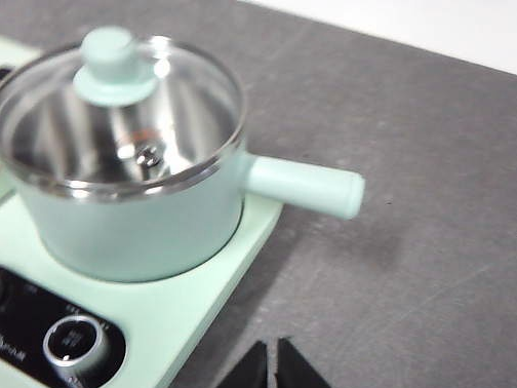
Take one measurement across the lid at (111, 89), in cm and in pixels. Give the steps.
Physical size ≈ 9.9 cm
Endpoints: (101, 28), (129, 197)
Size in pixels = sqrt((129 - 101)^2 + (197 - 28)^2) = 171 px
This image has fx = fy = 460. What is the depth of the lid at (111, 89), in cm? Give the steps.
Distance from the camera = focal length * physical size / size in pixels = 460 * 9.9 / 171 = 26.6 cm
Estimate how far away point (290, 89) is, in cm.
57.2
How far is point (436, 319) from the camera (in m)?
0.376
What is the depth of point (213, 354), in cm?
34.5
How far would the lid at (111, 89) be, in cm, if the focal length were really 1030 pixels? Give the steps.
Distance from the camera = focal length * physical size / size in pixels = 1030 * 9.9 / 171 = 59.6 cm
